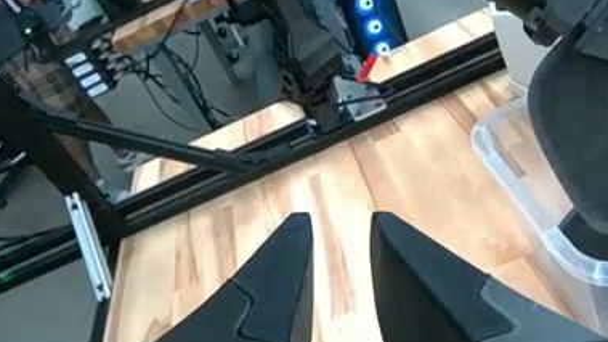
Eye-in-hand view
**Question:** What's the camera's distance to point (x=461, y=66) in centimetres?
**Answer:** 75.5 cm

**Question:** Find which of point (x=241, y=283) and point (x=167, y=16) lies farther from the camera.
**Answer:** point (x=167, y=16)

**Question:** Say whether point (x=440, y=196) sits closer to the lens than point (x=267, y=318) does. True or false?
**Answer:** false

**Question:** Distance, point (x=461, y=66) to point (x=183, y=114) in centimetres?
**Answer:** 159.6 cm

**Question:** I need to know: is point (x=490, y=63) nearer the camera than point (x=183, y=114) is? True or false?
**Answer:** true

